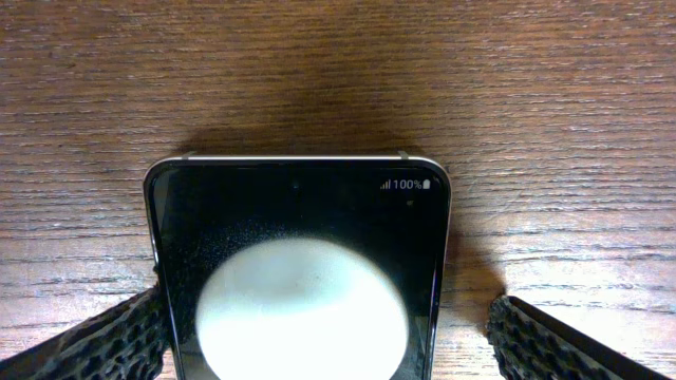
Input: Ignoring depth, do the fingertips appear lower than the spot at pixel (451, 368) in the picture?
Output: no
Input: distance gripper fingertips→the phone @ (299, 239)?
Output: 2.7cm
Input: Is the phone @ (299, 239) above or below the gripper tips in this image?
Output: above
